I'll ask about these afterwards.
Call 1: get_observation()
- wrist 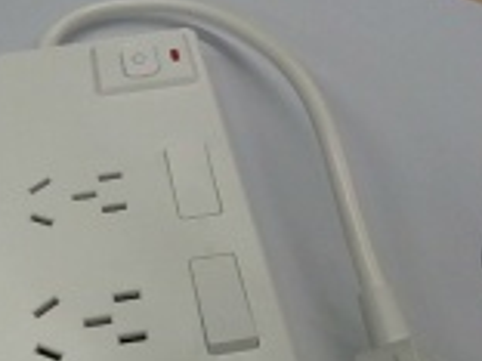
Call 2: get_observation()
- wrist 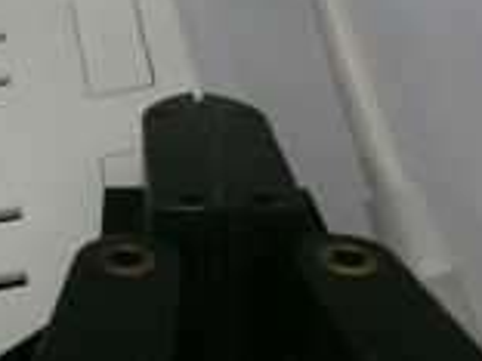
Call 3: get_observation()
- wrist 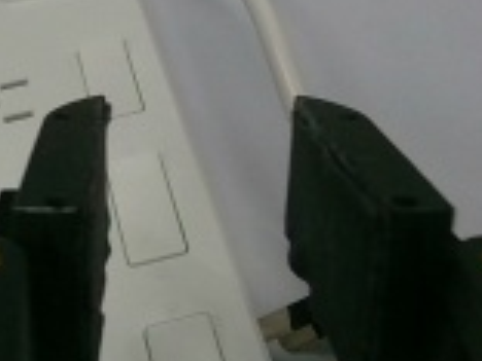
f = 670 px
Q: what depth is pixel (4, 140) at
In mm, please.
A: 168 mm
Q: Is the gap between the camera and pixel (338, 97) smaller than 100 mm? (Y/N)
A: N
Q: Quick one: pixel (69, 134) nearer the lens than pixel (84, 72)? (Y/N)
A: Y
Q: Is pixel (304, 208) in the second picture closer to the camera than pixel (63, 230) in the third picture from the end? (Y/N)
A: Y
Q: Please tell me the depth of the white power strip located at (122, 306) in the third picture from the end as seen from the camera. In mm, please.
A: 192 mm
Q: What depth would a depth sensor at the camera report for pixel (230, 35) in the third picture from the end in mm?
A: 301 mm
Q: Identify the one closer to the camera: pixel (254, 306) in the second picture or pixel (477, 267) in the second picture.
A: pixel (254, 306) in the second picture
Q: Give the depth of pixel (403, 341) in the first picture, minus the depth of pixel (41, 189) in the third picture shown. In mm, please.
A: 104 mm
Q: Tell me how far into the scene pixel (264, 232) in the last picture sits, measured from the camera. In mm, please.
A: 184 mm
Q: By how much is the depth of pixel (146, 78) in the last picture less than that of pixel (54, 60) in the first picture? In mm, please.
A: 71 mm
